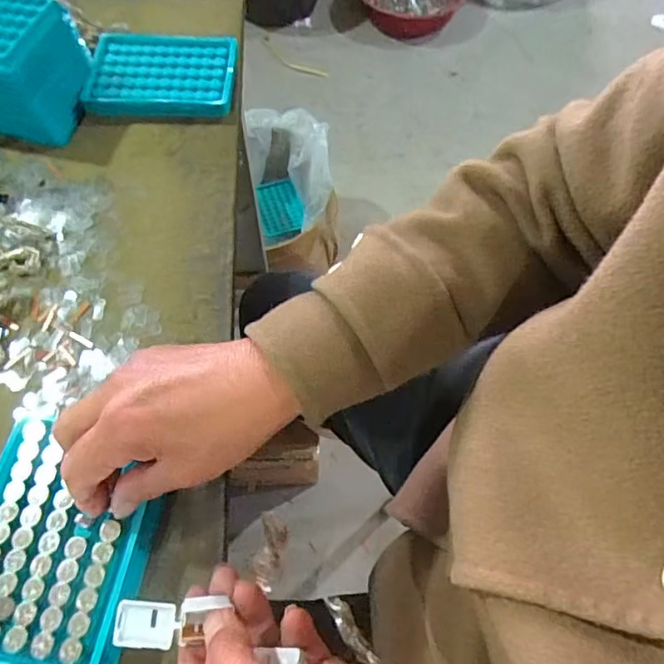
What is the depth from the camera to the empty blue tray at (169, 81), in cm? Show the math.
Edges: (88, 76), (235, 82)
Actual size across the line of sight ≈ 13.9 cm
Size in the image = √((235 − 88)² + (82 − 76)²) = 147 px
Focal length ≈ 530 px
Depth = focal length × actual size ÷ size in the image = 530 × 13.9 ÷ 147 = 50.1 cm
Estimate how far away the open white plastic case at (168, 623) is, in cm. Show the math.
Edges: (116, 613), (231, 608)
Actual size across the line of sight ≈ 5.6 cm
Size in the image = √((231 − 116)² + (613 − 608)²) = 115 px
Depth = focal length × actual size ÷ size in the image = 530 × 5.6 ÷ 115 = 25.8 cm
